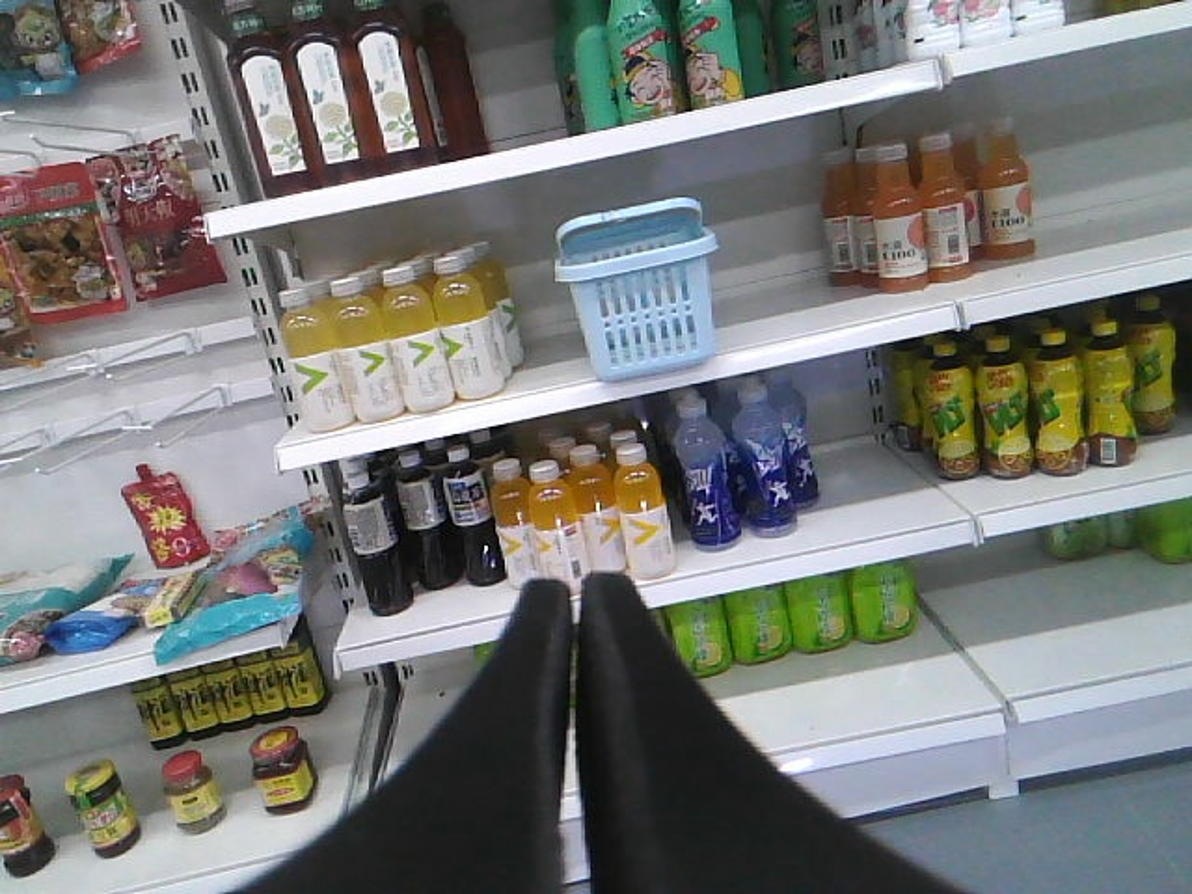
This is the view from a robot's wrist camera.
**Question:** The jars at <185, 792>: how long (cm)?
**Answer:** 11.5 cm

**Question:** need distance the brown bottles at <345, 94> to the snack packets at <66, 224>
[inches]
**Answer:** 21.2 in

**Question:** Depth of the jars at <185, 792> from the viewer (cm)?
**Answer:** 130.6 cm

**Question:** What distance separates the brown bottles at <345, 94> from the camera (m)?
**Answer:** 1.087 m

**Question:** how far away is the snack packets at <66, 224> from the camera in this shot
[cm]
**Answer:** 133.8 cm

